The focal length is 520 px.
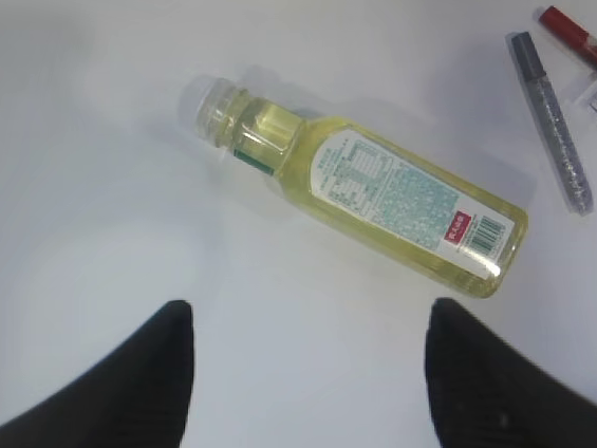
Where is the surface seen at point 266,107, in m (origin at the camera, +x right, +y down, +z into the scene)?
(-0.019, -0.069, 0.305)

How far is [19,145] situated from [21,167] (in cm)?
1.5

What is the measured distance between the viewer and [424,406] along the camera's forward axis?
35.3cm

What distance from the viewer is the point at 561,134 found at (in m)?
0.35

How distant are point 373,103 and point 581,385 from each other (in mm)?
236

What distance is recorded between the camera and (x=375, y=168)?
29.3 centimetres

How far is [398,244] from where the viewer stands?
298mm

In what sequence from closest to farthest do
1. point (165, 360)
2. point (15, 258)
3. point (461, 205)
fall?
point (165, 360), point (461, 205), point (15, 258)

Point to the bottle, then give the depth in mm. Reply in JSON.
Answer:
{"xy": [374, 200], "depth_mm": 293}

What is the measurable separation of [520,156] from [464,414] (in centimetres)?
30.2

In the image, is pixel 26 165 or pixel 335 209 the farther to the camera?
pixel 26 165

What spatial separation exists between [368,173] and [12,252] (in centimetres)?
23.7

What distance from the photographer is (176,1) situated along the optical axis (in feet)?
1.16

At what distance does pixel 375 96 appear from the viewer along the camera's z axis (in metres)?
0.36

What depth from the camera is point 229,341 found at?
350 millimetres

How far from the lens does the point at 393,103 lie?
35.9cm

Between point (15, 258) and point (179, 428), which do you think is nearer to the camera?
point (179, 428)

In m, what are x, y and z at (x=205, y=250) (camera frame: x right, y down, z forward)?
(-0.062, 0.018, 0.351)
